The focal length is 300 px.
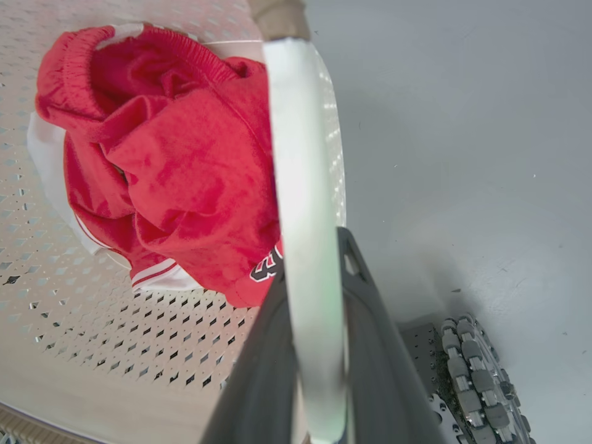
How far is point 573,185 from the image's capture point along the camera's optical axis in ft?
1.211

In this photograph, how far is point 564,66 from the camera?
13.31 inches

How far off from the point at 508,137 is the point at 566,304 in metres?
0.260

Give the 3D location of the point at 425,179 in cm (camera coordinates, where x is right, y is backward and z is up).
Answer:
(18.6, -43.0, 6.2)

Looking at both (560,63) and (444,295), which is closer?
(560,63)

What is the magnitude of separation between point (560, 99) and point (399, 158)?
20.7cm

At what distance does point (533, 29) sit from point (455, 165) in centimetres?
18.3

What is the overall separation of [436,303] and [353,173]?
247mm

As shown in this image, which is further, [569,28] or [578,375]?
[578,375]

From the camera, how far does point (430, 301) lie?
47.8 centimetres

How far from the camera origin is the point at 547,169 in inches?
14.74

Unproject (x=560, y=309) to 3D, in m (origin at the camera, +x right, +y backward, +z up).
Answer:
(0.388, -0.416, -0.130)

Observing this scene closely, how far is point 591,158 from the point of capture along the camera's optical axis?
354 millimetres

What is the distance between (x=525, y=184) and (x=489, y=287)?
161 millimetres

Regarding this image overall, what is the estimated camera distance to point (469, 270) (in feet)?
1.460

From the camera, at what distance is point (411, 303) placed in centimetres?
48.7

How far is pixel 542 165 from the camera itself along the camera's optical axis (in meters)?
0.375

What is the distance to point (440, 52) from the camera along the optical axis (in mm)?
383

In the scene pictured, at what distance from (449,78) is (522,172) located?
160 millimetres

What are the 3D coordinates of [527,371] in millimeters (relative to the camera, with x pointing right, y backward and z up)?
(371, -457, -241)

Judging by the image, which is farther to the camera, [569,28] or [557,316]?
[557,316]
